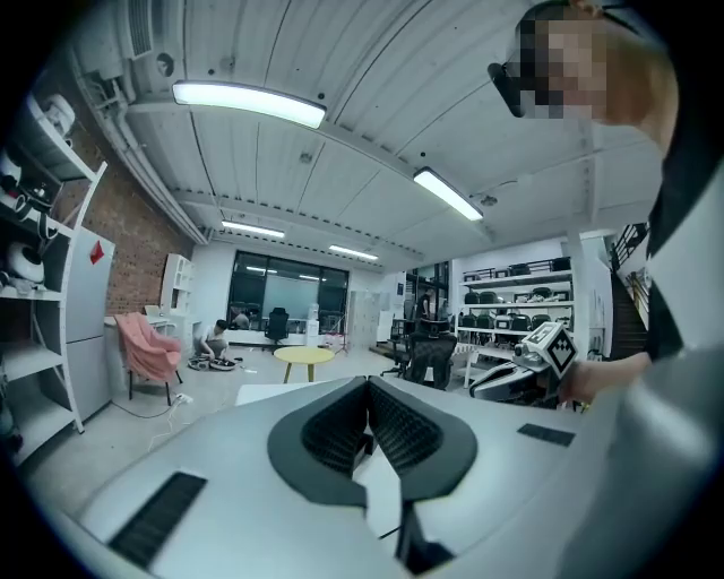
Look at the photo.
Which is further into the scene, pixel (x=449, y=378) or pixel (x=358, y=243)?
Pixel (x=358, y=243).
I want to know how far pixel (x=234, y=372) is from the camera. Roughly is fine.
2.3 metres.
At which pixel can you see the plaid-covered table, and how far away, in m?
This image doesn't seem to have a plaid-covered table in it.
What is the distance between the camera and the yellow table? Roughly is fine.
1.6 metres.
